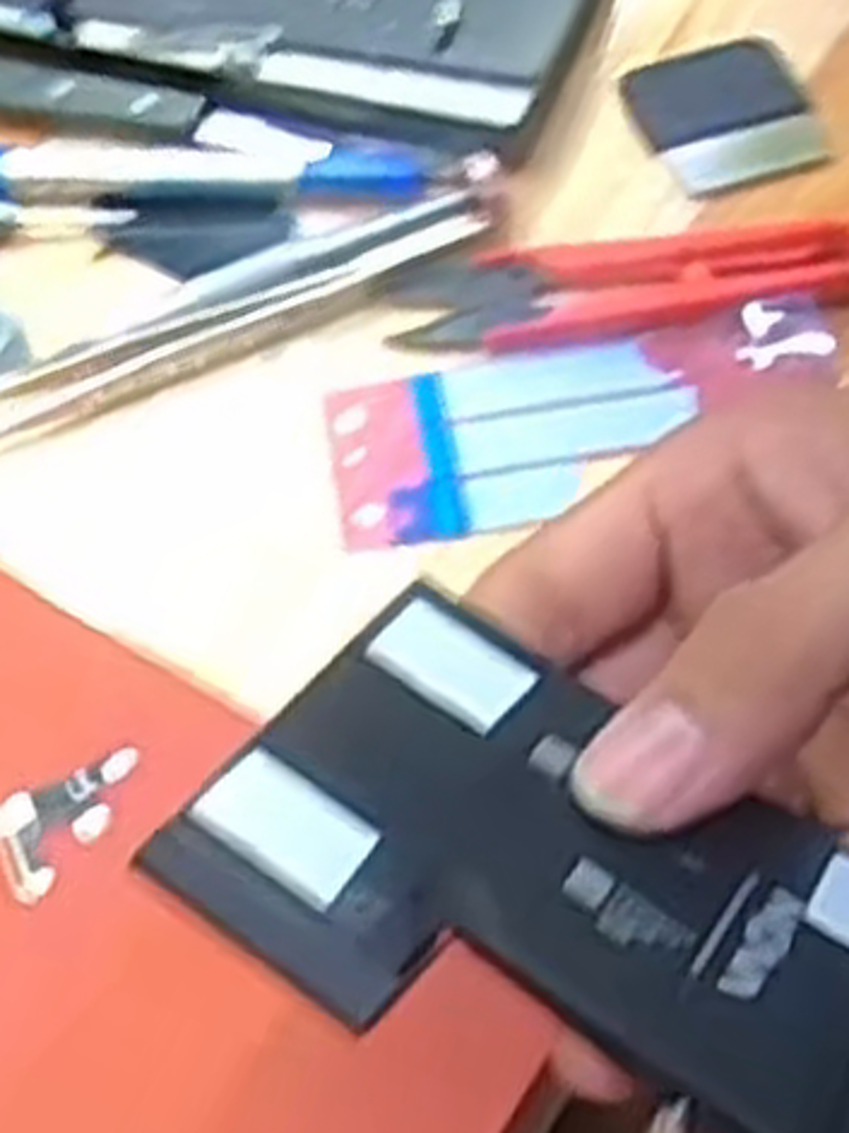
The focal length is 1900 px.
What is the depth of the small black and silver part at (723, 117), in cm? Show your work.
Opposite edges: (638, 138), (804, 87)
Actual span ≈ 4.1 cm
Span in the image = √((804 − 638)² + (138 − 87)²) = 174 px
Distance = focal length × actual span / span in the image = 1900 × 4.1 / 174 = 44.8 cm
